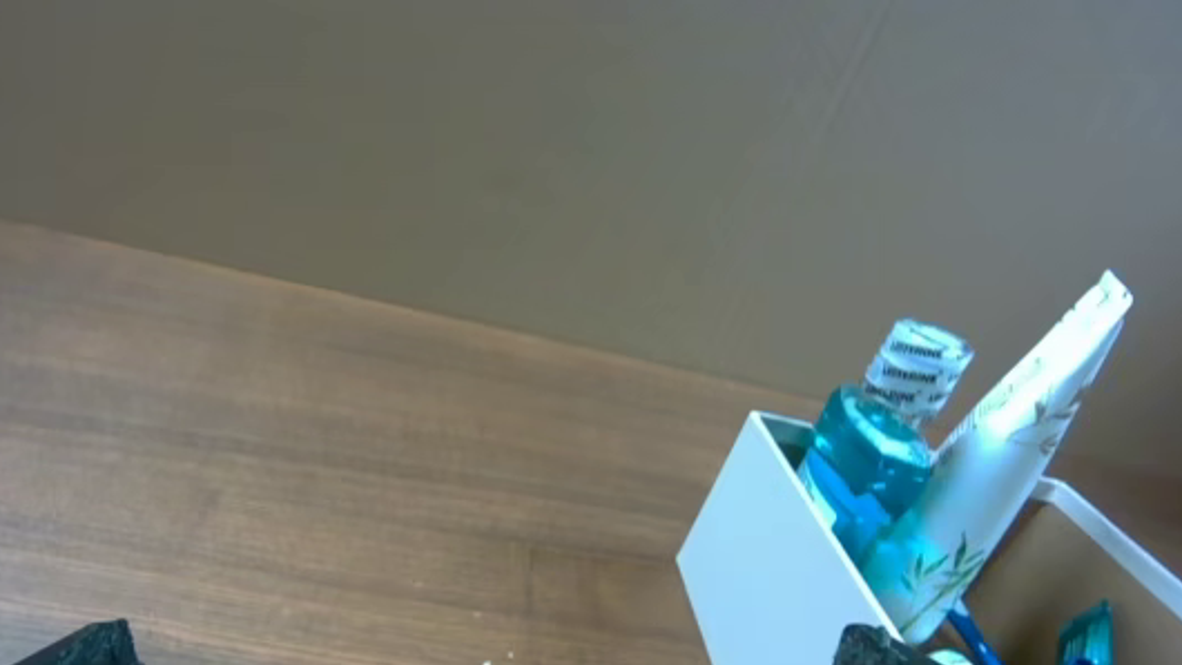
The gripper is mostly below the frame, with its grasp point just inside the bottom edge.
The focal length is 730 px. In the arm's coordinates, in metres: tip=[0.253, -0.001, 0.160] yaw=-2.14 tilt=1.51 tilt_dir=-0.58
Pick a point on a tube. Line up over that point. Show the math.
Tube: pixel (922, 565)
Spot straight below the gripper: below the image
Gap right in the image ≈ 0.223 m
Gap up in the image ≈ 0.176 m
Image right, in the arm's axes = (cos(yaw), sin(yaw)) = (cos(-2.14), sin(-2.14)) = (-0.539, -0.842)
Image up, in the arm's axes = (-sin(yaw), cos(yaw)) = (0.842, -0.539)
Move = gap right × image right + gap up × image up = 0.223 × (-0.539, -0.842) + 0.176 × (0.842, -0.539) = (0.028, -0.283) m
Target = tip + move = (0.253, -0.001) + (0.028, -0.283) = (0.281, -0.284) m
Distance to move = √(0.028² + (-0.283)²) = 0.284 m
Lined up before the move (within 0.02 m)? 0.284 ≥ 0.02, so no
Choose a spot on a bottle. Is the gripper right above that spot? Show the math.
Bottle: pixel (864, 469)
Spot straight below the gripper: below the image
Gap right in the image ≈ 0.183 m
Gap up in the image ≈ 0.189 m
Image right, in the arm's axes = (cos(yaw), sin(yaw)) = (cos(-2.14), sin(-2.14)) = (-0.539, -0.842)
Image up, in the arm's axes = (-sin(yaw), cos(yaw)) = (0.842, -0.539)
Move = gap right × image right + gap up × image up = 0.183 × (-0.539, -0.842) + 0.189 × (0.842, -0.539) = (0.061, -0.256) m
Target = tip + move = (0.253, -0.001) + (0.061, -0.256) = (0.314, -0.257) m
Distance to move = √(0.061² + (-0.256)²) = 0.263 m
Lined up (within 0.02 m)? 0.263 ≥ 0.02, so no
